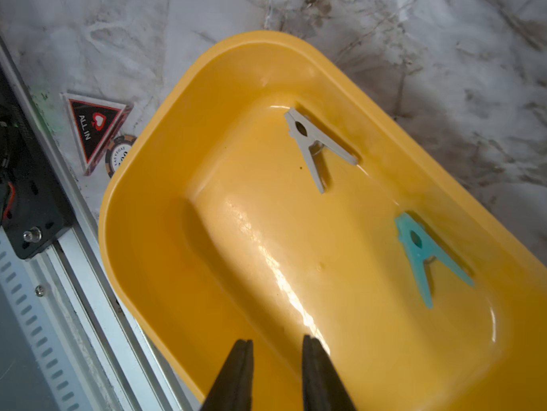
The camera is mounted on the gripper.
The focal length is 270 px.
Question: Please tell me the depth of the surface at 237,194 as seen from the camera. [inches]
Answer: 8.0 inches

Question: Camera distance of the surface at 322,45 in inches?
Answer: 7.1 inches

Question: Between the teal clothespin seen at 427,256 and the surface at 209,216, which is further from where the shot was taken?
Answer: The surface at 209,216

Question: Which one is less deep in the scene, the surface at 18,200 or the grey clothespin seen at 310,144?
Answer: The grey clothespin seen at 310,144

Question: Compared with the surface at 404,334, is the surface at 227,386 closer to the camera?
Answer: Yes

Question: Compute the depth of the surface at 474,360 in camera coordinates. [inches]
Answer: 6.7 inches

